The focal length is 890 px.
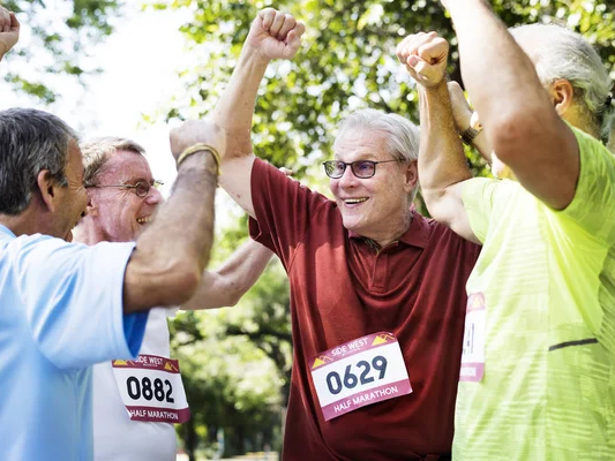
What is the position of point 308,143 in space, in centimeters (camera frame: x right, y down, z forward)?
(1, -107, 1088)

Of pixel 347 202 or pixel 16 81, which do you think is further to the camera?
pixel 16 81

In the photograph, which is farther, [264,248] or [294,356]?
[264,248]

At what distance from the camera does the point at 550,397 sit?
2.36 meters

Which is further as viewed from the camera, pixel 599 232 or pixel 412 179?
pixel 412 179

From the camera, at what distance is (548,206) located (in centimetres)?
220

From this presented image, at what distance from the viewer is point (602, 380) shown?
7.73ft

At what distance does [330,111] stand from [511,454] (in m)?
8.41

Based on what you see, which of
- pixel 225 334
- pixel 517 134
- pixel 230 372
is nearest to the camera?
pixel 517 134

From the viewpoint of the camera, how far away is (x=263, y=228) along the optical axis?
12.5 ft

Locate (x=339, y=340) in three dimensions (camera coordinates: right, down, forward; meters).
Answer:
(0.13, 0.44, 3.55)

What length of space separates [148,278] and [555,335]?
3.54 ft

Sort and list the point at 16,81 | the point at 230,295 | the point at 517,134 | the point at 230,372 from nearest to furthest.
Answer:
the point at 517,134 → the point at 230,295 → the point at 16,81 → the point at 230,372

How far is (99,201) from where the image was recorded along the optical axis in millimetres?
4099

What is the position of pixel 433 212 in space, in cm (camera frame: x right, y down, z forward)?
(45, -6, 322)

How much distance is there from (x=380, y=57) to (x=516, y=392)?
8.40 metres

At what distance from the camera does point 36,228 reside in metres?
2.45

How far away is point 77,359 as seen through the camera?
2.17 m

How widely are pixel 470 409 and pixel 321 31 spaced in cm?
843

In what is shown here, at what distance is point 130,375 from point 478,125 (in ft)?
5.65

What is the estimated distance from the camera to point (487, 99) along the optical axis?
2.09 m

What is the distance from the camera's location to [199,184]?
2275 millimetres

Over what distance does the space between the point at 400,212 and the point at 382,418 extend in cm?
91
